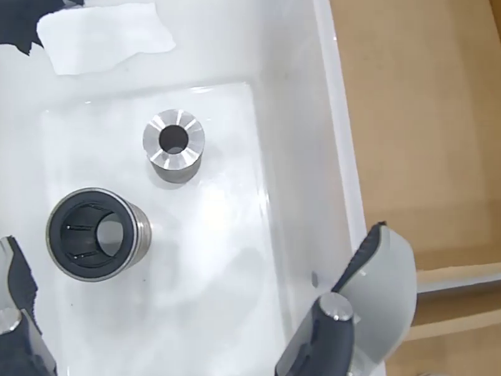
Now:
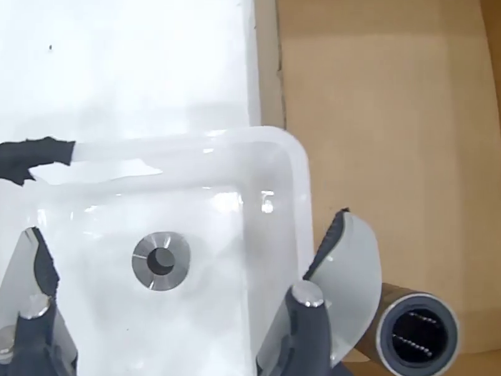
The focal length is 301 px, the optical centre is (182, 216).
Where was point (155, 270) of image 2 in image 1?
[167, 148]
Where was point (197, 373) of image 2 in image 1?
[218, 281]
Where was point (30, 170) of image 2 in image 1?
[38, 25]
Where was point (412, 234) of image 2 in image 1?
[425, 123]
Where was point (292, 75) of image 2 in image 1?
out of view
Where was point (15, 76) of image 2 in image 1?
out of view
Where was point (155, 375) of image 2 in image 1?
[173, 285]
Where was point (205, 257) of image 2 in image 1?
[218, 157]
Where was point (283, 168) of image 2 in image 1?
[301, 8]
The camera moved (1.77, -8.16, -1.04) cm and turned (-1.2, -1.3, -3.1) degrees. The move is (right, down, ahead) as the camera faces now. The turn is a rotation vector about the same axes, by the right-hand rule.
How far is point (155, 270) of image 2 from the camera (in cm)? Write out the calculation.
Same point in image 1: (167, 148)
Lens distortion: small
With the camera's turn undone = (167, 148) rotated by (1.2, 1.3, 3.1) degrees = (178, 141)
Parallax in y = 141 - 270 = -129 px
Pixels from centre = 141 - 216 = -75 px
Depth = (focal length * move down - pixels from centre * move ahead) / parallax = (301 * (-8.16) - (-75) * (-1.04)) / (-129) = (-2456.16 - 78) / (-129) = -2534.16 / (-129) = 19.6 cm
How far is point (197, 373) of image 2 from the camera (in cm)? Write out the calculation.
Same point in image 1: (218, 281)
Lens distortion: small
With the camera's turn undone = (218, 281) rotated by (1.2, 1.3, 3.1) degrees = (221, 277)
Parallax in y = 277 - 373 = -96 px
Pixels from centre = 277 - 216 = 61 px
Depth = (focal length * move down - pixels from centre * move ahead) / parallax = (301 * (-8.16) - 61 * (-1.04)) / (-96) = (-2456.16 - (-63.44)) / (-96) = -2392.72 / (-96) = 24.9 cm
